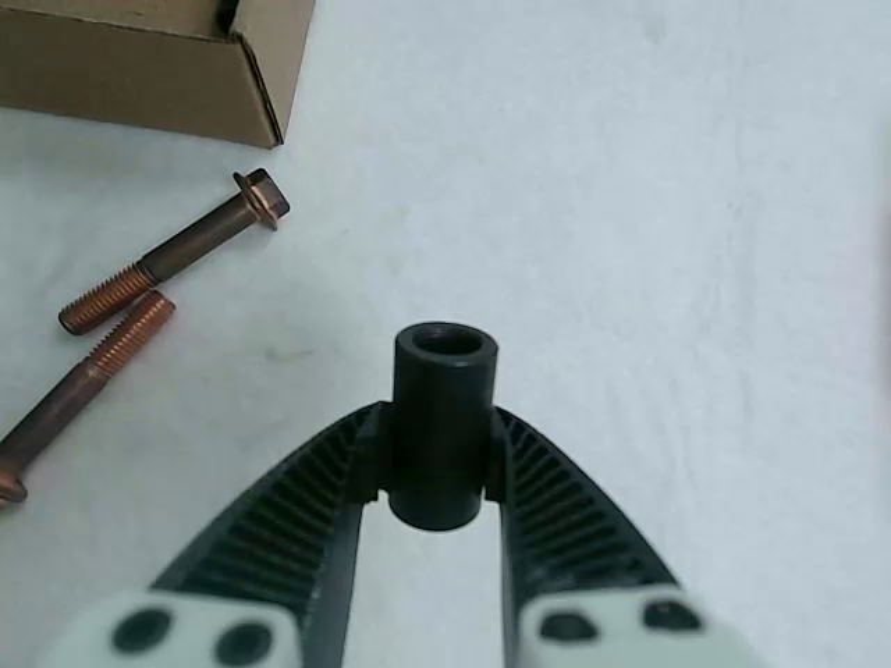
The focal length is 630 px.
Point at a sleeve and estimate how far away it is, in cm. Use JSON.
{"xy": [443, 377], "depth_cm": 11.6}
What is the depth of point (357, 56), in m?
0.220
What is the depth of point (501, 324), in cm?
20.2
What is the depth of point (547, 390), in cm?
19.8
